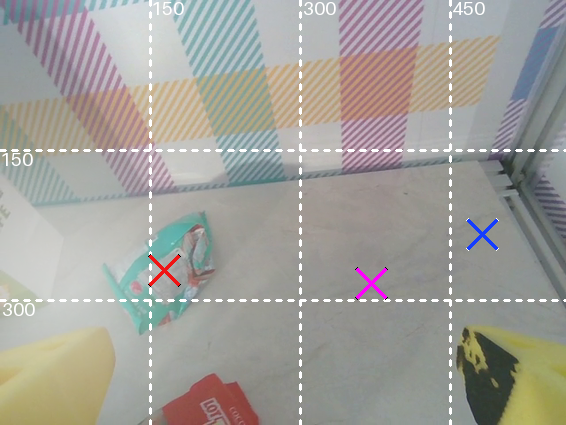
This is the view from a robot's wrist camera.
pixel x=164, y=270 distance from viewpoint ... 40.2 centimeters
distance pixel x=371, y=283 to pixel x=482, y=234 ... 15.0 centimeters
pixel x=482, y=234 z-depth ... 41.4 centimeters
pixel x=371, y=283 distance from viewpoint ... 39.3 centimeters
